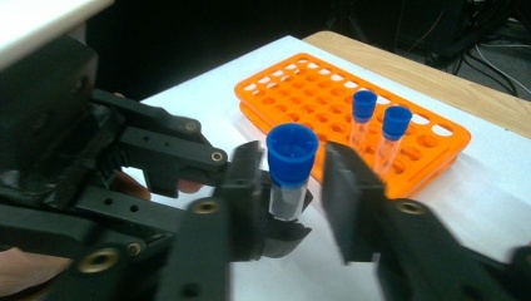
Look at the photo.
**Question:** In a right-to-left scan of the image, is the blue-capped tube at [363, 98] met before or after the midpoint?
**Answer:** before

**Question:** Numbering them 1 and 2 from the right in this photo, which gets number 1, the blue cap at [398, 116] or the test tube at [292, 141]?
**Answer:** the blue cap

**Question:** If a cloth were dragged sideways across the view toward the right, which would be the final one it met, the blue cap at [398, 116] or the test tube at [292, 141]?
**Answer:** the blue cap

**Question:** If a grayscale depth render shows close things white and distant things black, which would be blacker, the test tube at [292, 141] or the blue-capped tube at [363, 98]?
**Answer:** the blue-capped tube

